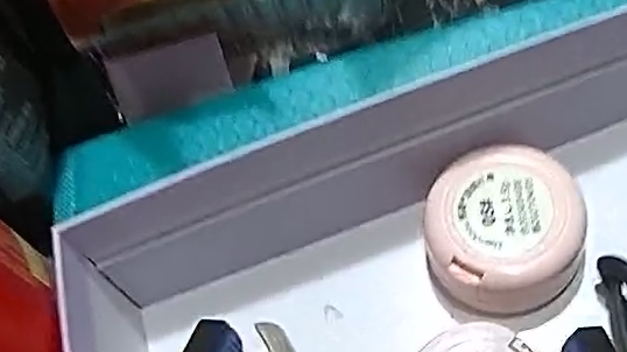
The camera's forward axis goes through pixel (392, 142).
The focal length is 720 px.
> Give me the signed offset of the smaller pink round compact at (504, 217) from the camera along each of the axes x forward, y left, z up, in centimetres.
(20.8, -3.3, -1.9)
